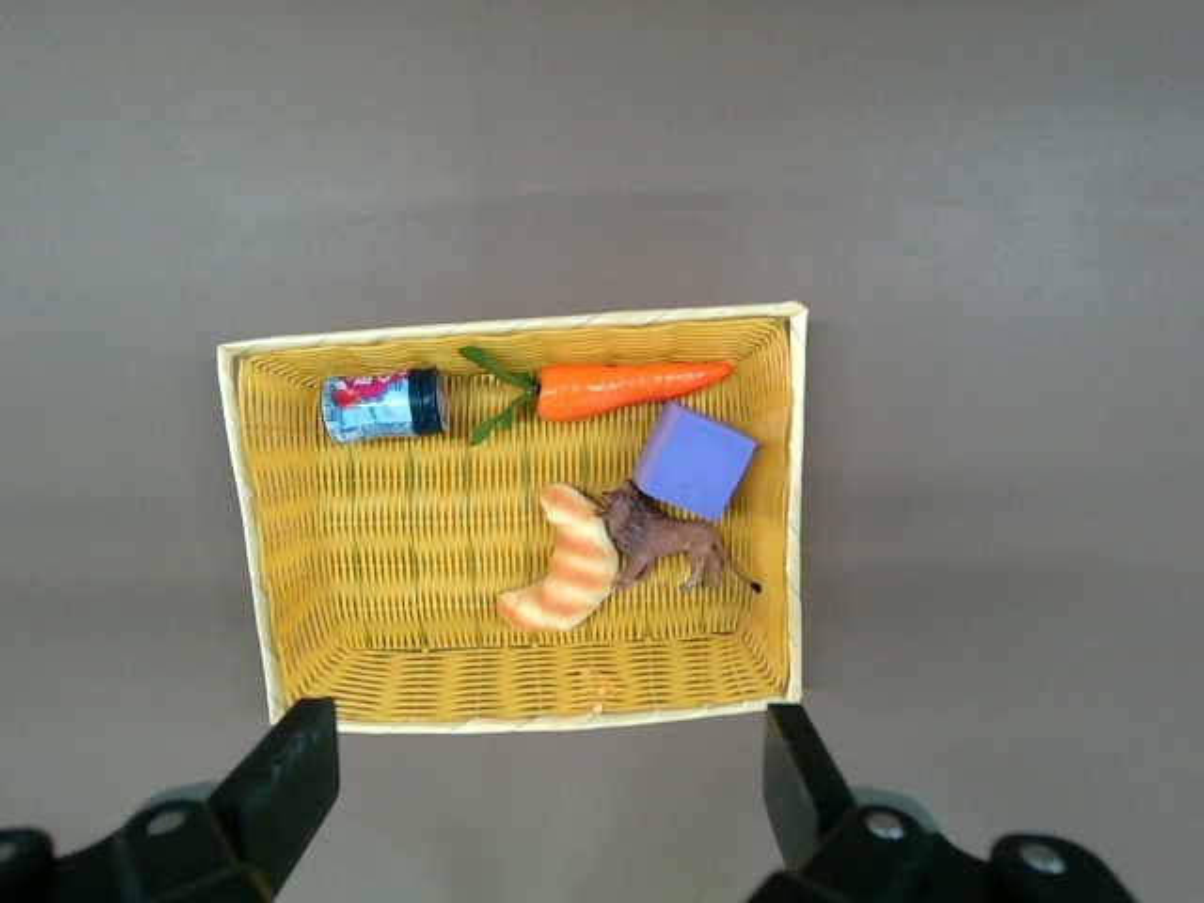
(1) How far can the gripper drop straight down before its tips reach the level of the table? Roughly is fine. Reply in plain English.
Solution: I'd estimate 396 mm.
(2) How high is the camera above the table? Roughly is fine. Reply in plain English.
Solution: The camera is at 548 mm.
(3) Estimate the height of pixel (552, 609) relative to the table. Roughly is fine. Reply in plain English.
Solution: It's 33 mm up.
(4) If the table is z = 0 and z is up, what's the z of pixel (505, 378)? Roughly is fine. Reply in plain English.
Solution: It's 20 mm up.
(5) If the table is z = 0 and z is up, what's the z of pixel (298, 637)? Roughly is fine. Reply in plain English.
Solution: It's 33 mm up.
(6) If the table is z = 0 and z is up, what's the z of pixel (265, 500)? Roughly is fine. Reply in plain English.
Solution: Its height is 49 mm.
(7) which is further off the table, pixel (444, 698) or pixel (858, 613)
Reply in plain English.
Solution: It's pixel (444, 698).
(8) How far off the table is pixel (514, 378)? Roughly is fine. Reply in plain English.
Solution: Its height is 18 mm.
